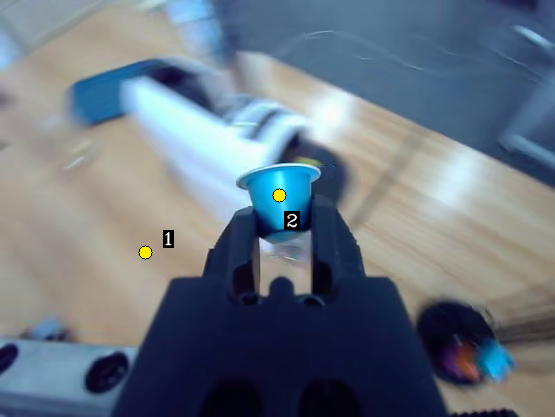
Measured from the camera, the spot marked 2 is 11.2 centimetres away.
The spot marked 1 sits 42.1 centimetres from the camera.
